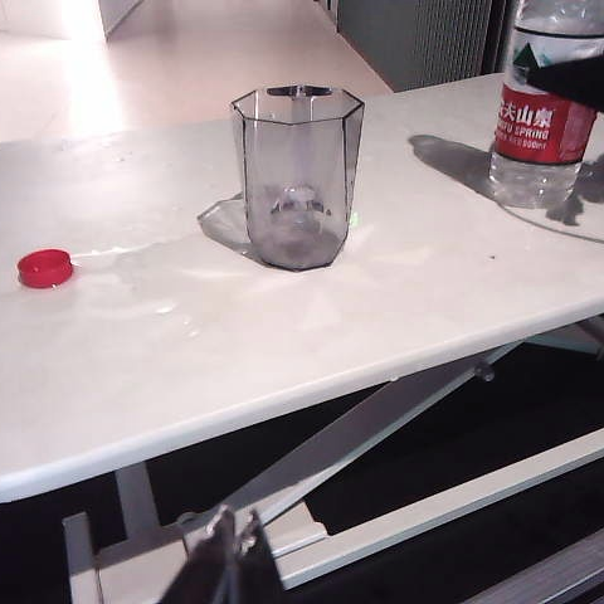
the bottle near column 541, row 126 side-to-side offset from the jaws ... right: 18 cm
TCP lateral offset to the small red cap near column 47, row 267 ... left: 16 cm
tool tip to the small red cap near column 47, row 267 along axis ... 28 cm
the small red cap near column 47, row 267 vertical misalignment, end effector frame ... down: 8 cm
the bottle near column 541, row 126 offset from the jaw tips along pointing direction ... 36 cm
